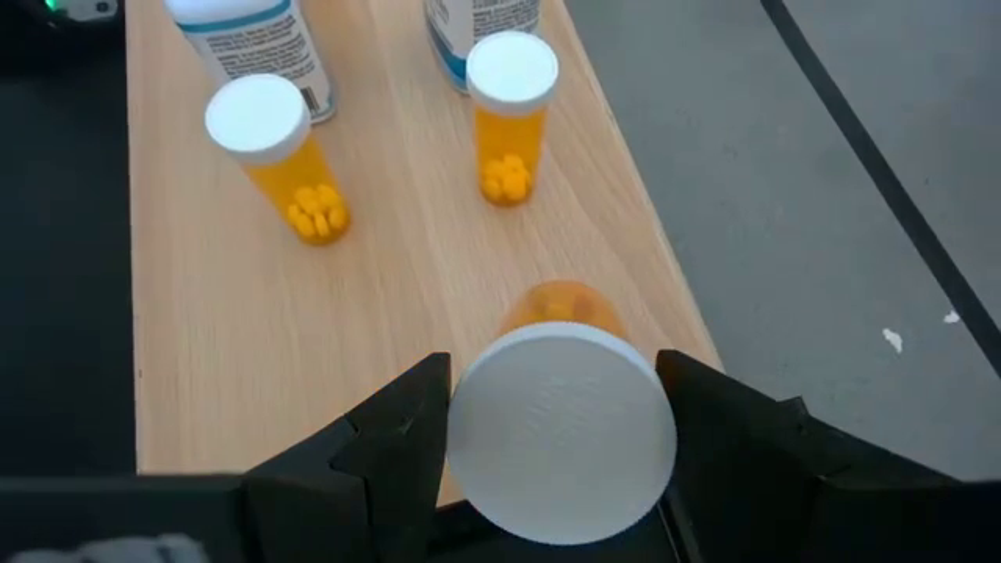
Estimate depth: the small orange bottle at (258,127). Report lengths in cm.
13.4 cm
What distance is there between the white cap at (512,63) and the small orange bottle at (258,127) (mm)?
72 mm
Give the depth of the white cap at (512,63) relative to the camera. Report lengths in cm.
14.6 cm
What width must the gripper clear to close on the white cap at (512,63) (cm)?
2.6 cm
